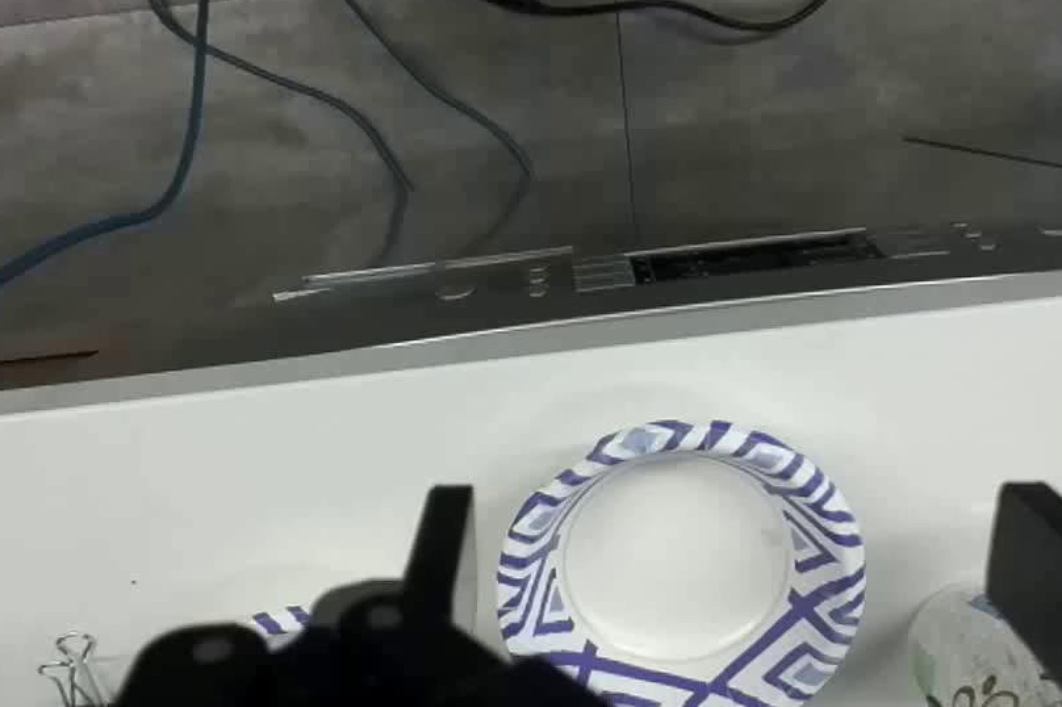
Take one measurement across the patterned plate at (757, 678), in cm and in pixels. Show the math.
Actual size ≈ 14.7 cm
Opposite edges: (541, 488), (843, 655)
Size in the image = sqrt((843 - 541)^2 + (655 - 488)^2) = 345 px
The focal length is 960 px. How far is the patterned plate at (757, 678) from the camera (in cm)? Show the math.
Depth = focal length * actual size / size in the image = 960 * 14.7 / 345 = 40.9 cm
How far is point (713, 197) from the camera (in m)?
1.21
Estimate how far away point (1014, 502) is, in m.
0.15
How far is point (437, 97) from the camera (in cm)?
117.7
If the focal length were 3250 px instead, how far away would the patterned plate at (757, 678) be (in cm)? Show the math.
Depth = focal length * actual size / size in the image = 3250 * 14.7 / 345 = 138.5 cm
